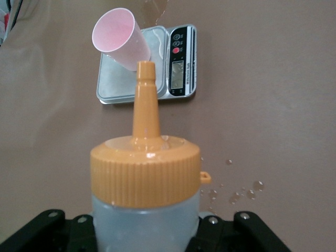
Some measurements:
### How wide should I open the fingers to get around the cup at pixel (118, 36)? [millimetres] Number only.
70

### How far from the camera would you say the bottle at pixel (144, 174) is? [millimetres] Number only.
76

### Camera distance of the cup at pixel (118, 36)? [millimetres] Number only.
345

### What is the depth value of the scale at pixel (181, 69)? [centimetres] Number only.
37.0

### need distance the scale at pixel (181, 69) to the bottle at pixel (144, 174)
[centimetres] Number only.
32.0

